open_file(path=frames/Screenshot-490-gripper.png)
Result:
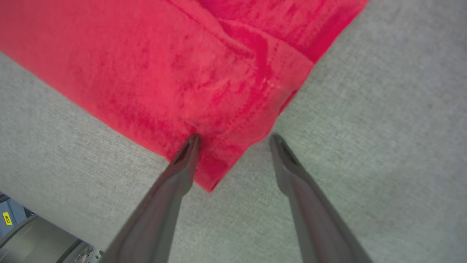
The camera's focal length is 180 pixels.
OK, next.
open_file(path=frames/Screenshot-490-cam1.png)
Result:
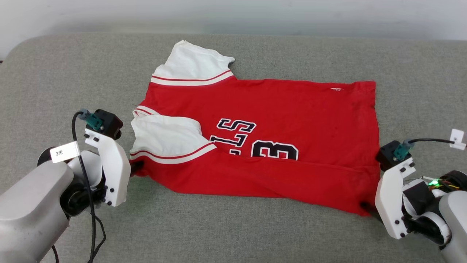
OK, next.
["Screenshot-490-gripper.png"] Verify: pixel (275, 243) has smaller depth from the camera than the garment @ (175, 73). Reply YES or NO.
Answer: NO
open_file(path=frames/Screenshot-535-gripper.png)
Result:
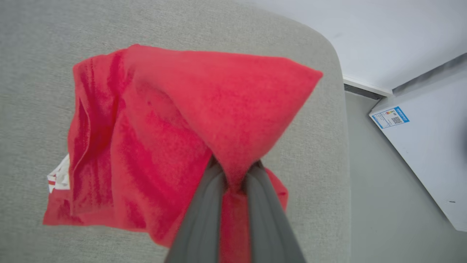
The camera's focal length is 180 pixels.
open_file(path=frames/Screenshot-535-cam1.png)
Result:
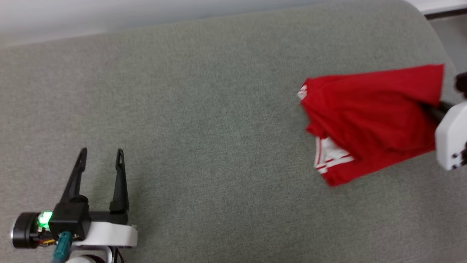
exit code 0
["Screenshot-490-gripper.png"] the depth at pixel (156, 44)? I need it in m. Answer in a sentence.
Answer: Measured from the camera, pixel (156, 44) is 0.086 m away.
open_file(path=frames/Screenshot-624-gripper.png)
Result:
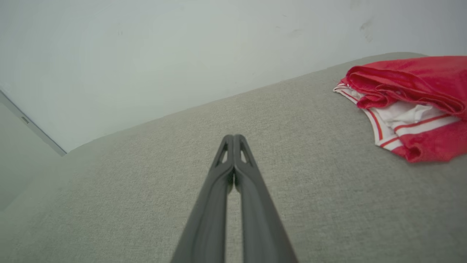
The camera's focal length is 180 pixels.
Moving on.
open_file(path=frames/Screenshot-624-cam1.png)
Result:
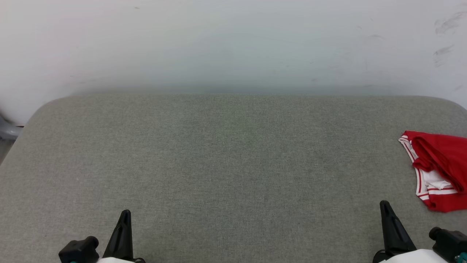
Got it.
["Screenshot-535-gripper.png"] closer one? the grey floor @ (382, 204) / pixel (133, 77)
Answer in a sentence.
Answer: Out of the grey floor @ (382, 204) and pixel (133, 77), closest to the camera is pixel (133, 77).
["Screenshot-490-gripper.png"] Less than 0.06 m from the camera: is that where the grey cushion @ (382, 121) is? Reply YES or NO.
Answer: NO
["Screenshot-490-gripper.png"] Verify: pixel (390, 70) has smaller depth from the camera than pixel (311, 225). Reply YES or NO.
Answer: NO
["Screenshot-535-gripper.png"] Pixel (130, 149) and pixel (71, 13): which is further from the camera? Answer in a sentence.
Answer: Of pixel (130, 149) and pixel (71, 13), the more distant from the viewpoint is pixel (71, 13).
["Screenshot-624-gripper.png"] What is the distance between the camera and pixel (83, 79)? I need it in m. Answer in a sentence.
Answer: The estimated depth of pixel (83, 79) from the camera is 0.705 m.
